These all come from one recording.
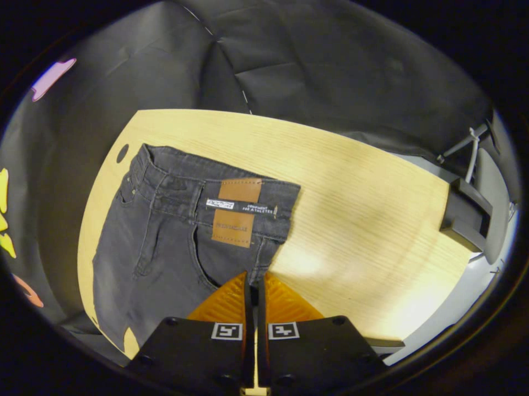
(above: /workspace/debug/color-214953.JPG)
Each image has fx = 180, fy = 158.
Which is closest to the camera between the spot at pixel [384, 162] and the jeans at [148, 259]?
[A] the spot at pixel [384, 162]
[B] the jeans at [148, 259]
A
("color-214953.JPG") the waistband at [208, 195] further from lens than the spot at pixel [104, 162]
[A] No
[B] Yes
A
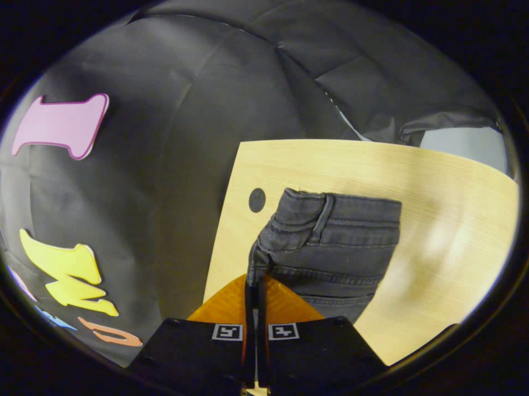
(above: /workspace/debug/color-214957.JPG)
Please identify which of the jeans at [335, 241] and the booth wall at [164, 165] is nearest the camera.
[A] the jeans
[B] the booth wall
A
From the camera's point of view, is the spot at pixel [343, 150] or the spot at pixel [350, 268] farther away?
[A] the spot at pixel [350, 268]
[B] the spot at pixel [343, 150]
B
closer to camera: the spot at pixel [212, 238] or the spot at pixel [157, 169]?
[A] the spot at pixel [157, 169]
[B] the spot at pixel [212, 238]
A
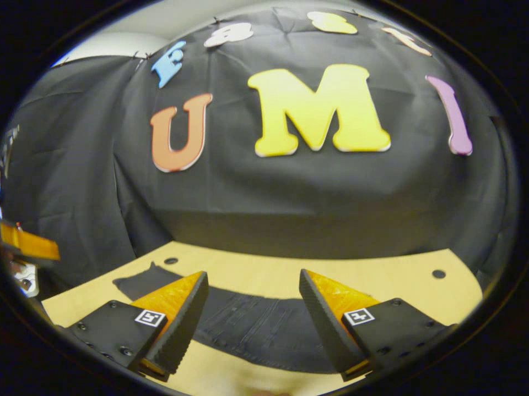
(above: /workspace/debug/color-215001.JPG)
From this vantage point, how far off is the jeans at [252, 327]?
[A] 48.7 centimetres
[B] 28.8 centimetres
B
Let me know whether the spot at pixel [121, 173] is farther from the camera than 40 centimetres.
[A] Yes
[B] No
A
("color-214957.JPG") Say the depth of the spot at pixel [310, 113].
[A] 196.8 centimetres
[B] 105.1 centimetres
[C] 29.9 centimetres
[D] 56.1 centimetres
D
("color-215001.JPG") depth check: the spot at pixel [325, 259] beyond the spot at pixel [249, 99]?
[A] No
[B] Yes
B
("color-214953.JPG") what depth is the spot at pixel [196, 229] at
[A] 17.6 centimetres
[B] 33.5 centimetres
A
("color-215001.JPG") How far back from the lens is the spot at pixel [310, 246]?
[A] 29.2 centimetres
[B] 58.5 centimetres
B
